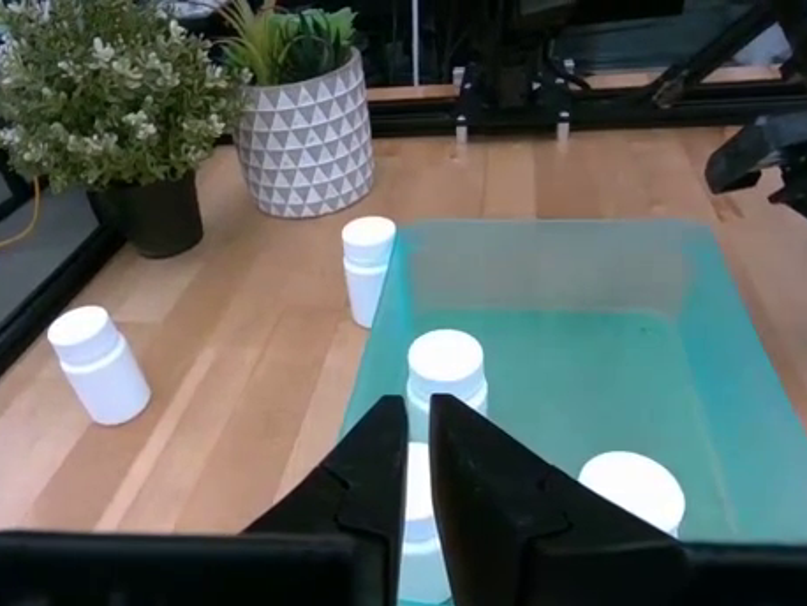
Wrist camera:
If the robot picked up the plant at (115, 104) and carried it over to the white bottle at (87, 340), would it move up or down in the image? down
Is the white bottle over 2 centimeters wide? yep
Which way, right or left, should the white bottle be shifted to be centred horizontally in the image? right
